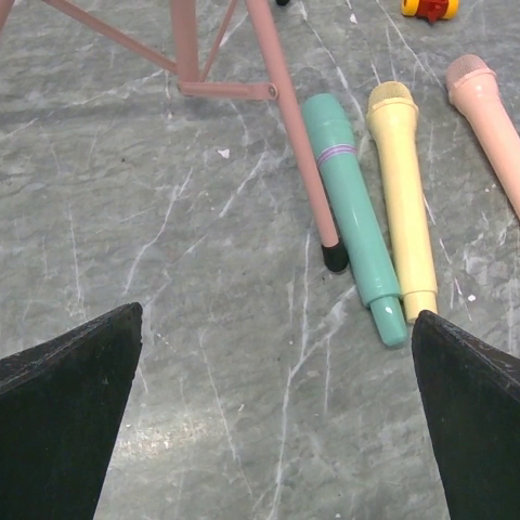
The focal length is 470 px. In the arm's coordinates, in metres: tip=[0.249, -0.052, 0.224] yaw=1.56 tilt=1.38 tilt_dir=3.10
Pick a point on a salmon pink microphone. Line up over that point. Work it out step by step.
Salmon pink microphone: pixel (476, 100)
Going straight down, the gripper lands at: (245, 425)
Offset right in the picture ≈ 0.210 m
Offset up in the picture ≈ 0.311 m
Picture right, in the arm's axes = (cos(yaw), sin(yaw)) = (cos(1.56), sin(1.56)) = (0.011, 1.000)
Picture up, in the arm's axes = (-sin(yaw), cos(yaw)) = (-1.000, 0.011)
Move = offset right * picture right + offset up * picture up = 0.210 * (0.011, 1.000) + 0.311 * (-1.000, 0.011) = (-0.309, 0.213) m
Goal = tip + move = (0.249, -0.052) + (-0.309, 0.213) = (-0.060, 0.161) m
Distance to move = sqrt((-0.309)^2 + 0.213^2) = 0.375 m
Lined up already (within 0.02 m)? 0.375 >= 0.02, so no
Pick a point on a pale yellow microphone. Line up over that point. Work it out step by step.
Pale yellow microphone: pixel (389, 116)
Going straight down, the gripper lands at: (245, 425)
Offset right in the picture ≈ 0.114 m
Offset up in the picture ≈ 0.270 m
Picture right, in the arm's axes = (cos(yaw), sin(yaw)) = (cos(1.56), sin(1.56)) = (0.011, 1.000)
Picture up, in the arm's axes = (-sin(yaw), cos(yaw)) = (-1.000, 0.011)
Move = offset right * picture right + offset up * picture up = 0.114 * (0.011, 1.000) + 0.270 * (-1.000, 0.011) = (-0.269, 0.117) m
Goal = tip + move = (0.249, -0.052) + (-0.269, 0.117) = (-0.020, 0.065) m
Distance to move = sqrt((-0.269)^2 + 0.117^2) = 0.293 m
Lined up already (within 0.02 m)? 0.293 >= 0.02, so no
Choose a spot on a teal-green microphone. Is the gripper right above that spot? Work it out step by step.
Teal-green microphone: pixel (328, 127)
Going straight down, the gripper lands at: (245, 425)
Offset right in the picture ≈ 0.056 m
Offset up in the picture ≈ 0.249 m
Picture right, in the arm's axes = (cos(yaw), sin(yaw)) = (cos(1.56), sin(1.56)) = (0.011, 1.000)
Picture up, in the arm's axes = (-sin(yaw), cos(yaw)) = (-1.000, 0.011)
Move = offset right * picture right + offset up * picture up = 0.056 * (0.011, 1.000) + 0.249 * (-1.000, 0.011) = (-0.248, 0.059) m
Goal = tip + move = (0.249, -0.052) + (-0.248, 0.059) = (0.001, 0.007) m
Distance to move = sqrt((-0.248)^2 + 0.059^2) = 0.255 m
Lined up (within 0.02 m)? 0.255 >= 0.02, so no
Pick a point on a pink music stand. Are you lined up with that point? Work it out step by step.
Pink music stand: pixel (277, 91)
Going straight down, the gripper lands at: (245, 425)
Offset right in the picture ≈ 0.004 m
Offset up in the picture ≈ 0.190 m
Picture right, in the arm's axes = (cos(yaw), sin(yaw)) = (cos(1.56), sin(1.56)) = (0.011, 1.000)
Picture up, in the arm's axes = (-sin(yaw), cos(yaw)) = (-1.000, 0.011)
Move = offset right * picture right + offset up * picture up = 0.004 * (0.011, 1.000) + 0.190 * (-1.000, 0.011) = (-0.190, 0.006) m
Goal = tip + move = (0.249, -0.052) + (-0.190, 0.006) = (0.059, -0.046) m
Distance to move = sqrt((-0.190)^2 + 0.006^2) = 0.190 m
Lined up (within 0.02 m)? 0.190 >= 0.02, so no
